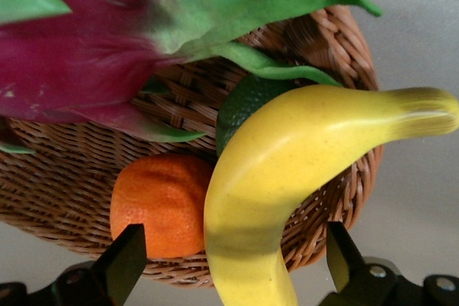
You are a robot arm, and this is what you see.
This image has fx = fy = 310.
fingertips to the brown wicker basket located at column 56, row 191, forward component along the gripper's pointing direction only in m?
The brown wicker basket is 0.076 m ahead.
In this picture, the banana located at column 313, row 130 is left of the gripper or right?
My answer: right.
I want to know how far the banana is from the camera. Use m.
That's 0.106 m.
What lateral offset do the fingertips have to make up to be aligned with the brown wicker basket in m?
From here, 0.145 m left.
